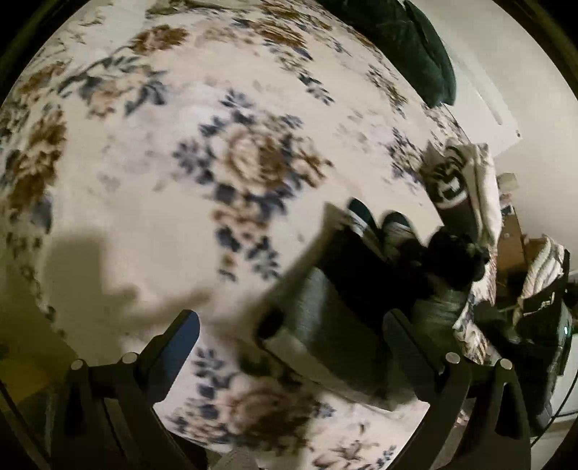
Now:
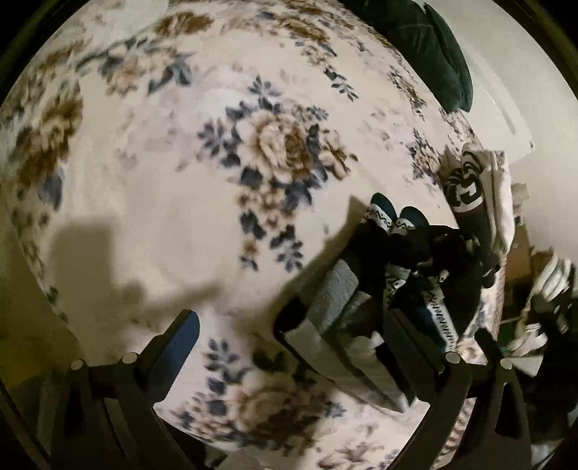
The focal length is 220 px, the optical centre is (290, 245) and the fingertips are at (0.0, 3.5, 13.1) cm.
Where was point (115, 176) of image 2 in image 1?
[100, 198]
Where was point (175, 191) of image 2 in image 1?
[155, 210]
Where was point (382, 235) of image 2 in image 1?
[357, 241]
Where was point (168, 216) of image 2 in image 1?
[149, 235]
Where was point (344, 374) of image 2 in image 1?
[328, 376]
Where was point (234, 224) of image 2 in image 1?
[210, 239]
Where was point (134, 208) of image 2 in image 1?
[118, 228]
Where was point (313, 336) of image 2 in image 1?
[294, 342]
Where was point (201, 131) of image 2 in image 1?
[176, 150]
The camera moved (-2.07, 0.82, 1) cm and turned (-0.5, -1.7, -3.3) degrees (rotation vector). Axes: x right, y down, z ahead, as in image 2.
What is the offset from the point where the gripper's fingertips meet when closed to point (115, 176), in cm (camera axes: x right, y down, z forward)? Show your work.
Match in image 1: (100, 198)
Lens distortion: too large to triangulate
Depth by eye ≈ 17.4 cm
Right of the camera ≈ -19.0 cm
Down from the camera ≈ -7.4 cm
Offset = (right, down, depth) - fingertips = (-19.0, -7.4, 17.4) - (0.0, 3.5, 13.1) = (-19.0, -10.9, 4.3) cm
Would closing now pinch that exact spot? no
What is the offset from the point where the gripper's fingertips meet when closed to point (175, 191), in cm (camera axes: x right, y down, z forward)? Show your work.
Match in image 1: (155, 210)
Lens distortion: too large to triangulate
Depth by eye ≈ 20.0 cm
Right of the camera ≈ -11.9 cm
Down from the camera ≈ -5.6 cm
Offset = (right, down, depth) - fingertips = (-11.9, -5.6, 20.0) - (0.0, 3.5, 13.1) = (-11.9, -9.1, 6.9) cm
Would closing now pinch that exact spot? no
